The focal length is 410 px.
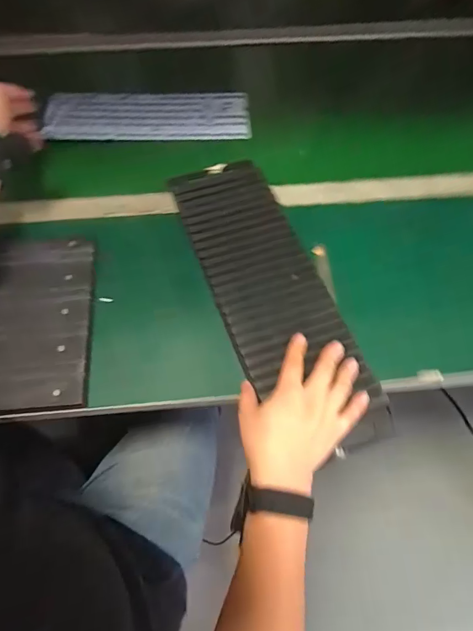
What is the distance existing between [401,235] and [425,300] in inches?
3.94

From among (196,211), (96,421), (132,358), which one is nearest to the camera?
(196,211)

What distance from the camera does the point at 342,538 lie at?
4.315 ft

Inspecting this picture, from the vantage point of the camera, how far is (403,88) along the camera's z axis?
106.6 centimetres

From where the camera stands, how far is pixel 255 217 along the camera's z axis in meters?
0.58

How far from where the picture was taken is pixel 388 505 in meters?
1.32

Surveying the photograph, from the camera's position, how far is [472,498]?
120.1 cm

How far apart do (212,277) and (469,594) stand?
1148 mm

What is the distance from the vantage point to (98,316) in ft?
2.10

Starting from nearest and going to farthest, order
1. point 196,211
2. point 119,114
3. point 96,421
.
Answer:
1. point 196,211
2. point 119,114
3. point 96,421

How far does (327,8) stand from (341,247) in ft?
2.65

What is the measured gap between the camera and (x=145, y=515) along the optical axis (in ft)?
1.83

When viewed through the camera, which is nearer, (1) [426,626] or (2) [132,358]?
(2) [132,358]

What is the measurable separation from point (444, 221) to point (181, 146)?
1.413ft

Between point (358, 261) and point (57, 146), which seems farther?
point (57, 146)

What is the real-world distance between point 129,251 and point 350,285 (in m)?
0.33

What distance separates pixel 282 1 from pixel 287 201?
73.6 centimetres

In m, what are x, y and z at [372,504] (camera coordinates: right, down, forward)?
(0.462, 0.643, 1.350)

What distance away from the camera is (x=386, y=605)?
111.8cm

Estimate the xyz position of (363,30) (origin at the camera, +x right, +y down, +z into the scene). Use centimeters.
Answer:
(26.1, -58.1, 90.4)

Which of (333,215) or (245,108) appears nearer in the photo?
(333,215)

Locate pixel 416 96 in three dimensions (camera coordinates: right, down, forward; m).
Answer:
(0.447, -0.538, 1.078)

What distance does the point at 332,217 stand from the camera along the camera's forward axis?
624 mm
